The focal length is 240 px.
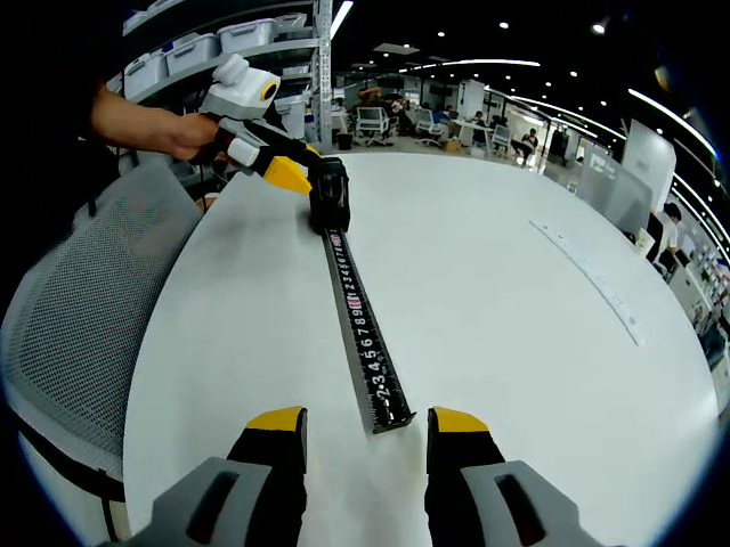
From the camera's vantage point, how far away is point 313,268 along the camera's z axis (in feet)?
0.769

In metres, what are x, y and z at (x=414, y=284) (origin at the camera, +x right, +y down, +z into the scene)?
(0.042, -0.006, 0.219)

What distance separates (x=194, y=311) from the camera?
0.190 m

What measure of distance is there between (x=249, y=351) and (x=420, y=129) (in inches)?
206.63

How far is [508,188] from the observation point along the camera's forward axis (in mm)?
450

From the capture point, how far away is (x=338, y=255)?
24.2 cm

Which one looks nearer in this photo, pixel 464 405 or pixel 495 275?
pixel 464 405

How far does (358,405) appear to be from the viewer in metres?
0.143

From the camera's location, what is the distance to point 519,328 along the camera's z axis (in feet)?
0.602

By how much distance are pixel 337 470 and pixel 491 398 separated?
0.113 meters

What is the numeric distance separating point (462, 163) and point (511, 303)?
1.813 feet

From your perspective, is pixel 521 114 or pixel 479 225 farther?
pixel 521 114

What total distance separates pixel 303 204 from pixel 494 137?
5298 mm

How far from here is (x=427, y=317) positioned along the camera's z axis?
0.193 metres

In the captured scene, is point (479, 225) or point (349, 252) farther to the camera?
point (479, 225)

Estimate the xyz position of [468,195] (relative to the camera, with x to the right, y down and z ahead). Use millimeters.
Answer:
(180, -173, 387)

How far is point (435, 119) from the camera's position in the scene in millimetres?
3860
